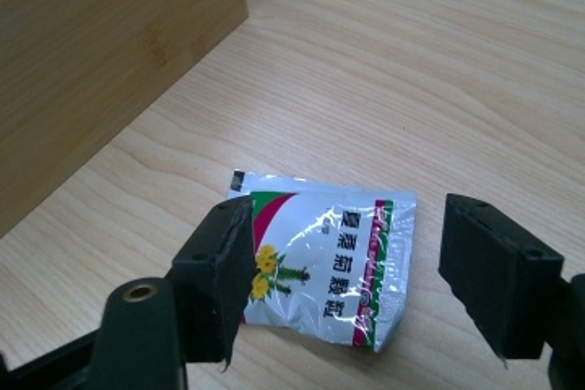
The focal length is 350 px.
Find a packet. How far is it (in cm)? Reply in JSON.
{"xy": [333, 231], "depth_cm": 14.2}
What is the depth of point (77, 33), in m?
0.144
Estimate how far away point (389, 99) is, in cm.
19.0
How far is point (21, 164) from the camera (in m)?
0.149
